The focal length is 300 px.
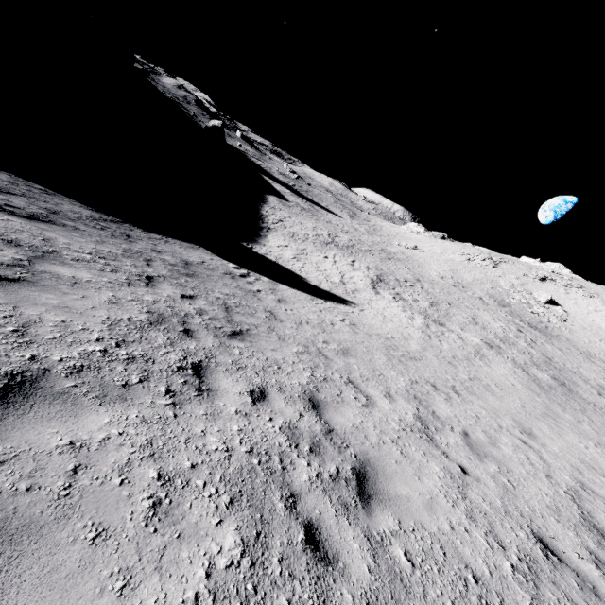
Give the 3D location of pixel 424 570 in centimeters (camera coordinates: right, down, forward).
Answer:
(124, 272, 307)

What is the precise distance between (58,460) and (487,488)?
20.7ft

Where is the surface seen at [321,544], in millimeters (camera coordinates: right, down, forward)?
(179, 2236, 2801)

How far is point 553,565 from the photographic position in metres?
4.10

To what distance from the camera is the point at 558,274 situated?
53156 millimetres

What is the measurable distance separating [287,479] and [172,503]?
1.32 m

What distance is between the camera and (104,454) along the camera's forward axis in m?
2.63

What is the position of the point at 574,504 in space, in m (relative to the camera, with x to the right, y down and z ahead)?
(5.47, 4.06, 6.09)

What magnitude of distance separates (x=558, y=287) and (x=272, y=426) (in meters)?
58.5

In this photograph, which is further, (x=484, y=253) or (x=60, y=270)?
(x=484, y=253)

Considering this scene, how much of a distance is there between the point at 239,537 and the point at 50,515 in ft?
4.44

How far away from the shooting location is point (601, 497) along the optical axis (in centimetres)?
688

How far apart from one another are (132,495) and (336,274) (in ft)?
73.8

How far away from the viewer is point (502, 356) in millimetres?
18188

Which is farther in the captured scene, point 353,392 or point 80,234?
point 80,234

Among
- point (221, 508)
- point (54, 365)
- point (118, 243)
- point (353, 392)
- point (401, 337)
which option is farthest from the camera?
point (401, 337)

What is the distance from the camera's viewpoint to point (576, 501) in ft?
20.5

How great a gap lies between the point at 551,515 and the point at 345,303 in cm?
1329

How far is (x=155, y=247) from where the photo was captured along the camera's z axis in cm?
1155

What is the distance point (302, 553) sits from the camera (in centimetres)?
262

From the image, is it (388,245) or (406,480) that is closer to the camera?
(406,480)

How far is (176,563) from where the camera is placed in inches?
82.4

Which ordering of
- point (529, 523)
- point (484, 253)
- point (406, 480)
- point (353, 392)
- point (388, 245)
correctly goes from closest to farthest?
point (406, 480) < point (529, 523) < point (353, 392) < point (388, 245) < point (484, 253)
